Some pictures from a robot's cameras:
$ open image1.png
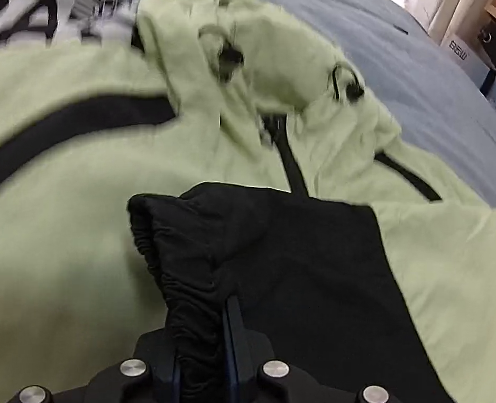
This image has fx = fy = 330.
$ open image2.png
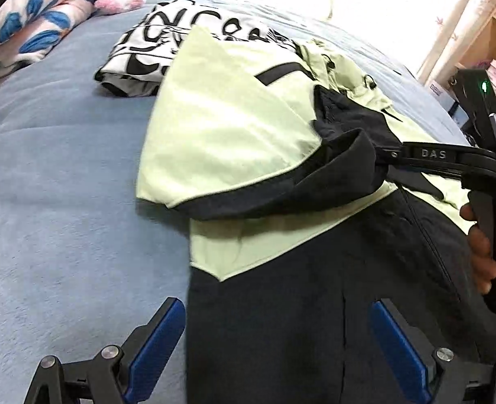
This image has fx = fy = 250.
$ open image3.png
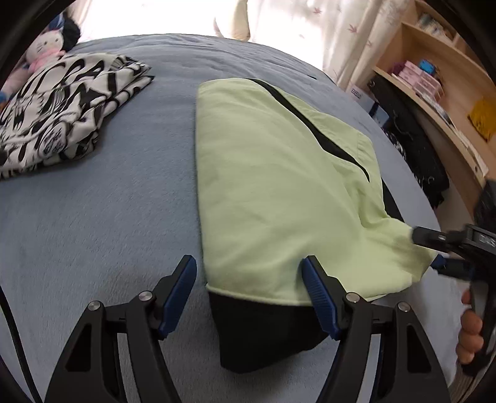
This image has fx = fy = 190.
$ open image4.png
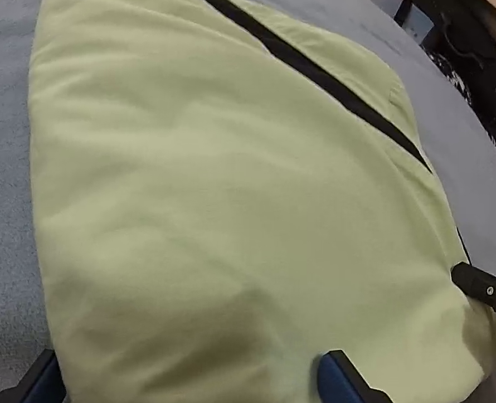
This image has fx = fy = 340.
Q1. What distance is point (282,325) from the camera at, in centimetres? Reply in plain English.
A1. Maybe 10.1 cm.

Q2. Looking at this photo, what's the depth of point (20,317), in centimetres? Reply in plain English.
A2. Roughly 9.5 cm from the viewpoint.

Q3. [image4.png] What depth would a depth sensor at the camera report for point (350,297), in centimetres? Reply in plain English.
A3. It's roughly 12.6 cm from the lens.

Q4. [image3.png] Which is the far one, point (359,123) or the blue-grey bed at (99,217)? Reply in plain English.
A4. Point (359,123) sits farther back.

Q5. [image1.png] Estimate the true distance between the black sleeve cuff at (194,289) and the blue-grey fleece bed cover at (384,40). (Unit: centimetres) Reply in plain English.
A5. It comes to 59.0 cm.

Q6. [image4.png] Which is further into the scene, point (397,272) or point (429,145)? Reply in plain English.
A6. Point (429,145), it's more distant.

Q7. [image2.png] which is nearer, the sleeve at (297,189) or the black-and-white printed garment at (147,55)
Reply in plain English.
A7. The sleeve is nearer the lens.

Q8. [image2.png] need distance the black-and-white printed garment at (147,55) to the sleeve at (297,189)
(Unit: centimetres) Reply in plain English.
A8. 26.6 cm

